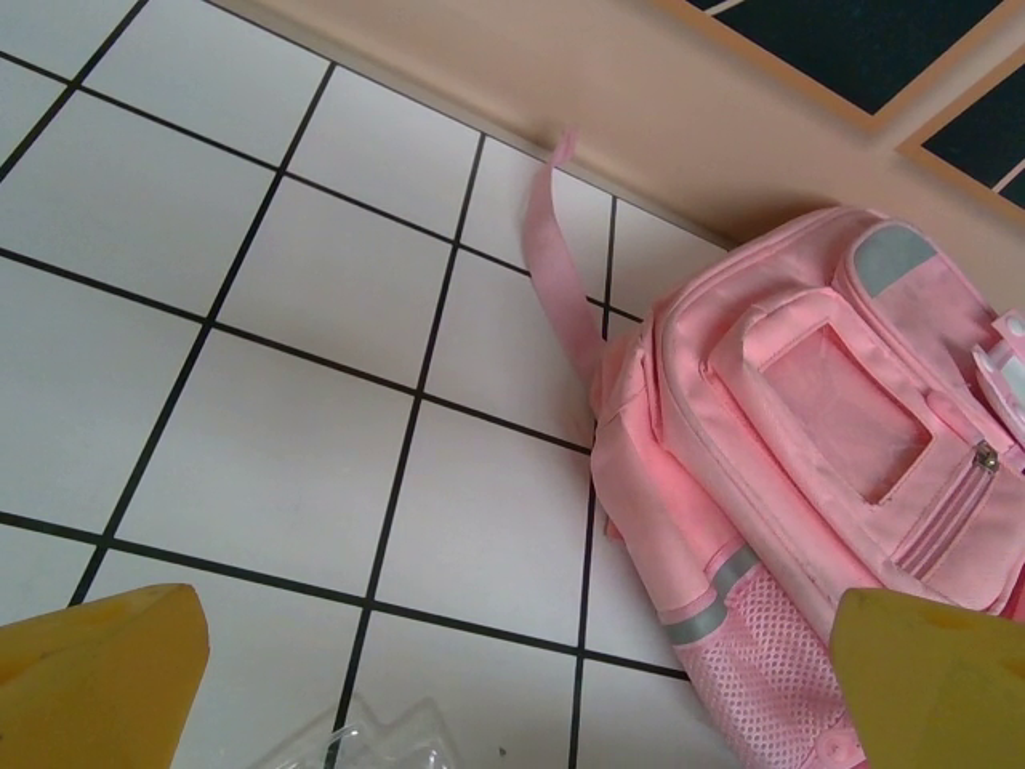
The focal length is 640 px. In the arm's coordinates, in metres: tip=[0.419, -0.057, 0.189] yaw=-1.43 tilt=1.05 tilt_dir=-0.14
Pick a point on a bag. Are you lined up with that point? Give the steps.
Bag: at (798, 449)
Where the gripper would land, going straight down: (306, 699)
Offset right in the picture ~ 0.169 m
Offset up in the picture ~ 0.093 m
Picture right, in the arm's axes = (cos(yaw), sin(yaw)) = (cos(-1.43), sin(-1.43)) = (0.140, -0.990)
Picture up, in the arm's axes = (-sin(yaw), cos(yaw)) = (0.990, 0.140)
Move = offset right * picture right + offset up * picture up = 0.169 * (0.140, -0.990) + 0.093 * (0.990, 0.140) = (0.116, -0.154) m
Goal = tip + move = (0.419, -0.057) + (0.116, -0.154) = (0.535, -0.211) m
Length of the move = sqrt(0.116**2 + (-0.154)**2) = 0.193 m
Lined up (within 0.02 m)? 0.193 >= 0.02, so no
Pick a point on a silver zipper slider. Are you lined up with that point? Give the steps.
Silver zipper slider: at (987, 457)
Where the gripper would land, going straight down: (306, 699)
Offset right in the picture ~ 0.280 m
Offset up in the picture ~ 0.106 m
Picture right, in the arm's axes = (cos(yaw), sin(yaw)) = (cos(-1.43), sin(-1.43)) = (0.140, -0.990)
Picture up, in the arm's axes = (-sin(yaw), cos(yaw)) = (0.990, 0.140)
Move = offset right * picture right + offset up * picture up = 0.280 * (0.140, -0.990) + 0.106 * (0.990, 0.140) = (0.144, -0.262) m
Goal = tip + move = (0.419, -0.057) + (0.144, -0.262) = (0.563, -0.319) m
Length of the move = sqrt(0.144**2 + (-0.262)**2) = 0.299 m
Lined up (within 0.02 m)? 0.299 >= 0.02, so no
